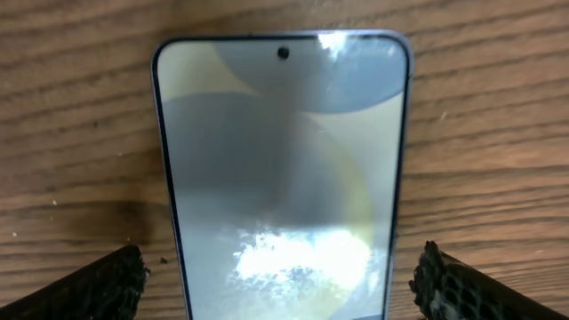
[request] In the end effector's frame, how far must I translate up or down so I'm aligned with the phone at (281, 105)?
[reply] 0.049 metres up.
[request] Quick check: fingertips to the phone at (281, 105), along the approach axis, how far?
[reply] Approx. 0.013 metres.
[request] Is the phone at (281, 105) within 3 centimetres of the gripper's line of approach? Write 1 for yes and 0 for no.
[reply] 0
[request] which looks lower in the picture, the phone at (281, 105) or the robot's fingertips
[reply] The robot's fingertips.
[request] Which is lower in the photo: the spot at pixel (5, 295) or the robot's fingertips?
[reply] The spot at pixel (5, 295).
